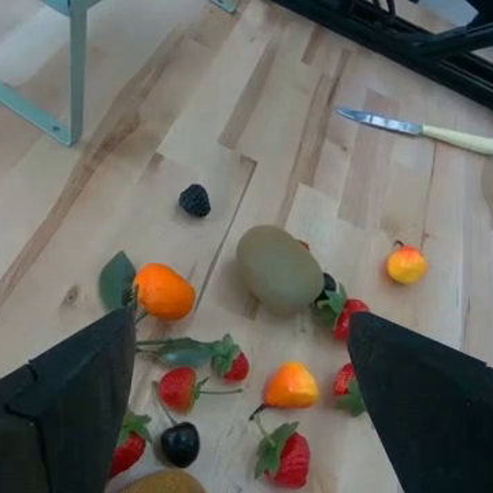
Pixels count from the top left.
Give the horizontal offset in the image from the fingertips to the round orange at [165, 289]. Use a full sentence.
=> Laterally, the round orange at [165, 289] lies away from the gripper tips by 3.6 cm left.
Determine how far the end effector tips are from the bumpy black berry at [195, 197]. Use a full sentence.
=> The bumpy black berry at [195, 197] is located 25.6 cm from the end effector's fingertips.
Give the depth of the round orange at [165, 289] relative to the camera. Use a full sentence.
=> The distance between the camera and the round orange at [165, 289] comes out to 28.6 cm.
